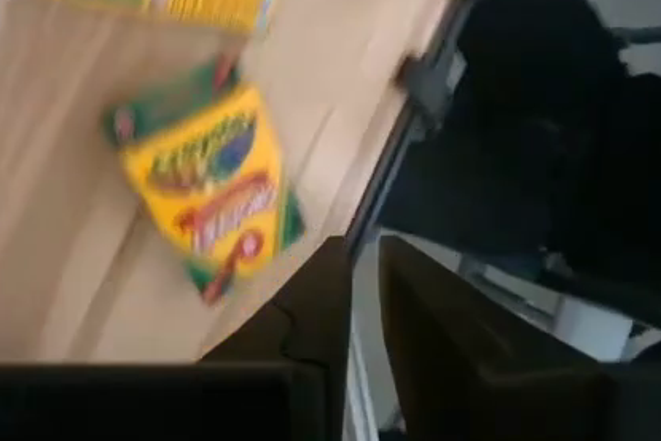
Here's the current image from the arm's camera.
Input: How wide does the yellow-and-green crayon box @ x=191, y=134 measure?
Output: 7.0 cm
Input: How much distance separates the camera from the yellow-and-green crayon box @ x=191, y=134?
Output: 24.1 cm
